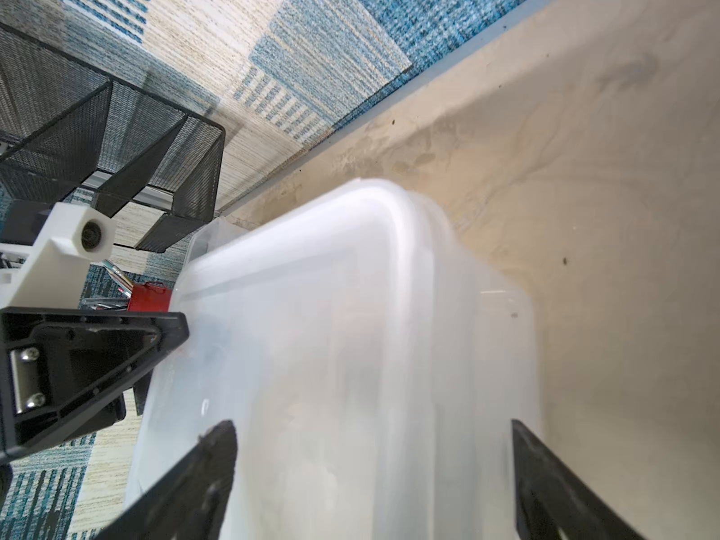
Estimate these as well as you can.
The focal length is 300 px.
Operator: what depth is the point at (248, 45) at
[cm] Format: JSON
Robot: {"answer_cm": 31.9}
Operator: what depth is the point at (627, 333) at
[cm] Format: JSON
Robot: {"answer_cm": 12.5}
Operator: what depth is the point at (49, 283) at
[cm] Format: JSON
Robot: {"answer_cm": 17.4}
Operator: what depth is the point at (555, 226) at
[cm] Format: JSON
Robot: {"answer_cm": 15.7}
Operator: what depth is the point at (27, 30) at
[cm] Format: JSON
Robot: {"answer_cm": 34.9}
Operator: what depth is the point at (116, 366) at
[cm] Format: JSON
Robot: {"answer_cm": 16.0}
